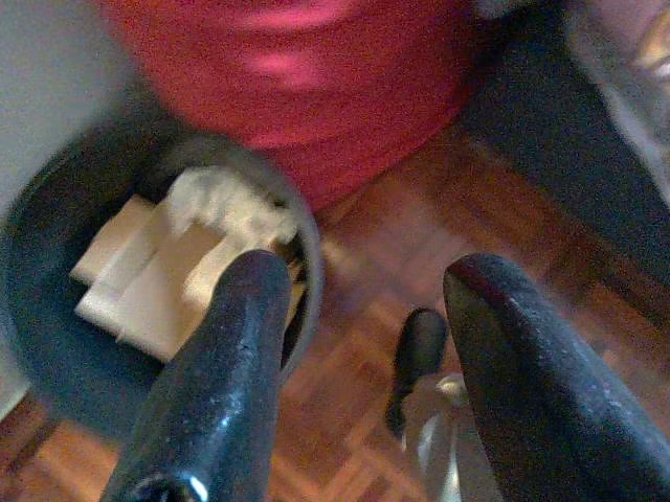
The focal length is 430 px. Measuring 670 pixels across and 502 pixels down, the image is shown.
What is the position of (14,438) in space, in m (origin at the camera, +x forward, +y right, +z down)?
(0.639, -0.490, 0.286)

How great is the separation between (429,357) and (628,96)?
0.389m

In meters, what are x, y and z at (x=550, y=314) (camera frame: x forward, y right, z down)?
(0.072, 0.037, 0.011)

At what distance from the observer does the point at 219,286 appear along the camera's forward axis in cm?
8.5

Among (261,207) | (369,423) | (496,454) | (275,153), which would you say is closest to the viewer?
(496,454)

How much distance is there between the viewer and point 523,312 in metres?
0.072

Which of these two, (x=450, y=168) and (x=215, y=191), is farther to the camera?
(x=450, y=168)

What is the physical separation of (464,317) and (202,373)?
5.8 cm

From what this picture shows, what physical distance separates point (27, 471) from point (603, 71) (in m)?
0.898

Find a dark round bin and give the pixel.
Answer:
(41, 344)

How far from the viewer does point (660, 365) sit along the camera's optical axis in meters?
0.628

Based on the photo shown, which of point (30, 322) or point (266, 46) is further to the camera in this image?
point (30, 322)

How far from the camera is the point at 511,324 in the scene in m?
0.071

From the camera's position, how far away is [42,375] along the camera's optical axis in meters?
0.389

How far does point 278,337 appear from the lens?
0.268 ft

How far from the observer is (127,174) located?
432 millimetres

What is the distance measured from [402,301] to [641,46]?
429 mm

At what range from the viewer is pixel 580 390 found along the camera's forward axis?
0.059m
